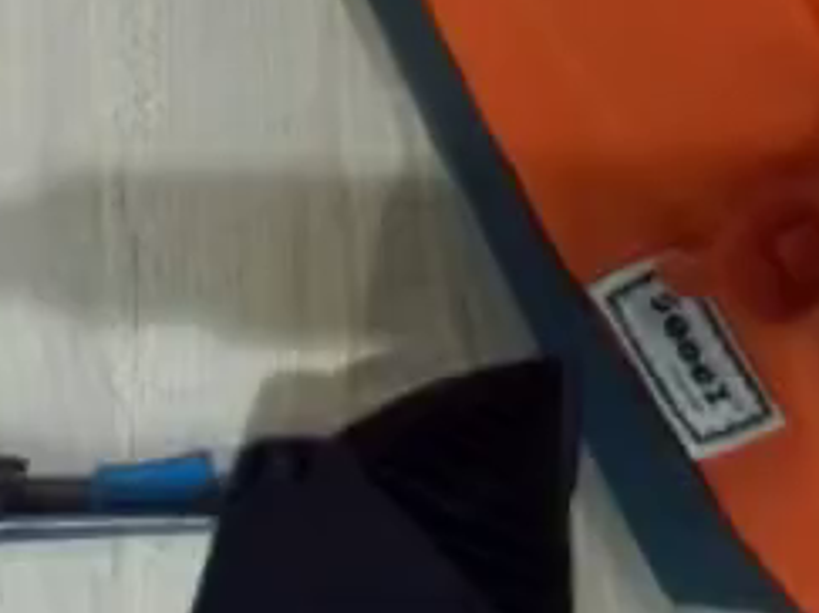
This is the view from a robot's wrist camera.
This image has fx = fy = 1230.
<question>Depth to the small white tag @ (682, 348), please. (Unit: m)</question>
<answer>0.21 metres</answer>
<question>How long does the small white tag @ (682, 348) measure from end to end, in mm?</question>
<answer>35 millimetres</answer>
